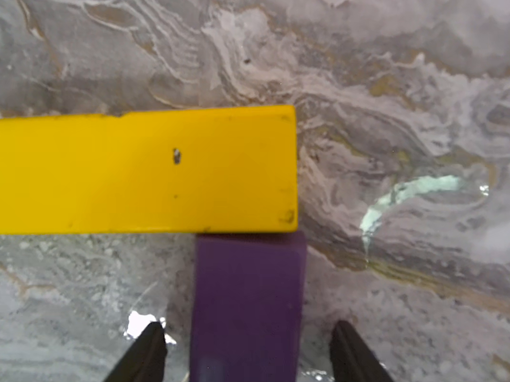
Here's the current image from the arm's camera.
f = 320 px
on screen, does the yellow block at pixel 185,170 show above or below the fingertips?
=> above
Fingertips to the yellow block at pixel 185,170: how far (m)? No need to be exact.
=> 0.05 metres
